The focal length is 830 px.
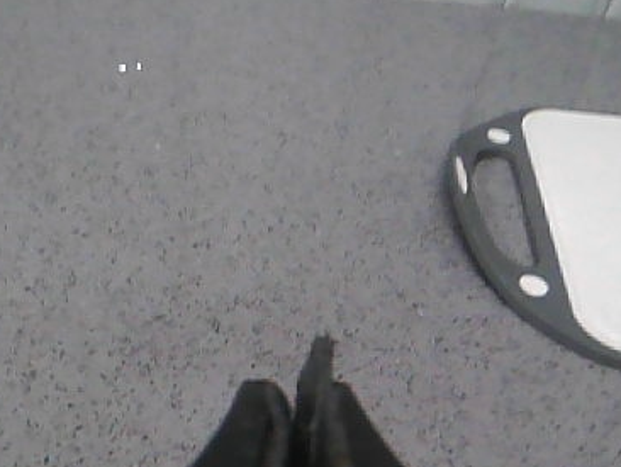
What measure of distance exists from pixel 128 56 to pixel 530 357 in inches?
14.27

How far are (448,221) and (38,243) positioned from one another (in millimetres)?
232

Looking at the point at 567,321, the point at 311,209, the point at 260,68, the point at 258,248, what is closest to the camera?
the point at 567,321

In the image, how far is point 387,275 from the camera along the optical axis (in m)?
0.449

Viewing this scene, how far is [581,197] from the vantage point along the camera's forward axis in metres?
0.512

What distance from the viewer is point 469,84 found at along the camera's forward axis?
24.64 inches

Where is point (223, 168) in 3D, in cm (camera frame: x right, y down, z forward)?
(-5.4, -3.9, 51.0)

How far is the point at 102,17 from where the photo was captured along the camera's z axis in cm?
65.0

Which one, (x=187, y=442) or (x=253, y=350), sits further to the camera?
(x=253, y=350)

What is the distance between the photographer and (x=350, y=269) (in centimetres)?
45.0

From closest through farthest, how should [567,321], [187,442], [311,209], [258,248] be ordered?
[187,442], [567,321], [258,248], [311,209]

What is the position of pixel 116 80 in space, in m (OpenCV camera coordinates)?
(-0.135, -0.106, 0.579)

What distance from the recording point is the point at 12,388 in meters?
0.367

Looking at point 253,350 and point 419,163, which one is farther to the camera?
point 419,163

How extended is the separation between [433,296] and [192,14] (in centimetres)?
35.0

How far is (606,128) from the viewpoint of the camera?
0.580 meters

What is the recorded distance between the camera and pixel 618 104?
0.623 metres

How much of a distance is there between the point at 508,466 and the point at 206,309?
0.161 m

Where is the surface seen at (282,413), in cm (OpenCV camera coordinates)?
(-0.4, 2.4, 11.2)

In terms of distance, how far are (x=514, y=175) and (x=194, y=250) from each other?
0.705ft

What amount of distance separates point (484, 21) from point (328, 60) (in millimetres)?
168

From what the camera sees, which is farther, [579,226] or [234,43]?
[234,43]

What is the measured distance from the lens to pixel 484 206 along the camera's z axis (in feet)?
1.656
